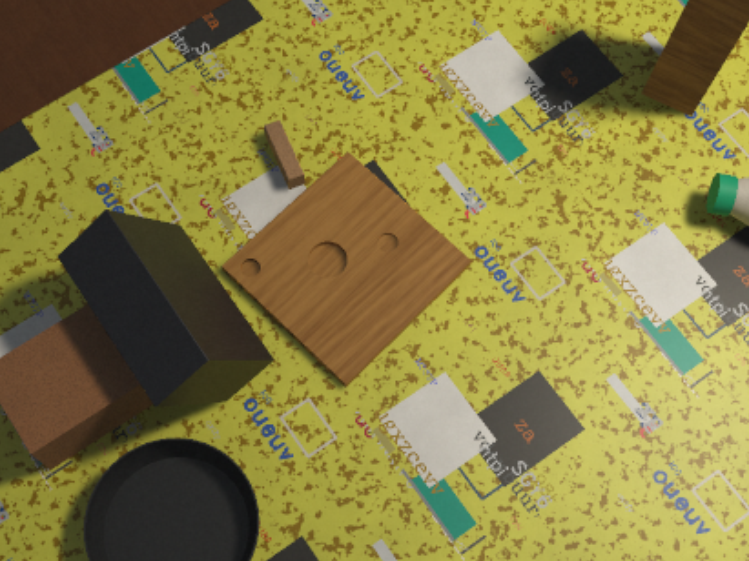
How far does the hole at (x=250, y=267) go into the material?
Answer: 5 mm
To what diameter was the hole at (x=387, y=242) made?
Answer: 16 mm
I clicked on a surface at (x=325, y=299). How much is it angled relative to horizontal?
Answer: 0°
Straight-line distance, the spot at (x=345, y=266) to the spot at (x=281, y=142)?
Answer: 107 mm
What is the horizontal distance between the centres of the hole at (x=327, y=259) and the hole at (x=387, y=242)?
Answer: 47 mm
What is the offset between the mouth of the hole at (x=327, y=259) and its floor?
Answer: 6 mm
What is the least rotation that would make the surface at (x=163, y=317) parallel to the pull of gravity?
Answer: 62°
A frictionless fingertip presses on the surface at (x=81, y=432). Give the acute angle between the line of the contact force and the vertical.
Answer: 89°
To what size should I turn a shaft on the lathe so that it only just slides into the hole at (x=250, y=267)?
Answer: 15 mm
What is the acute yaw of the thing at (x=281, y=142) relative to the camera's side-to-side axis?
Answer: 67°
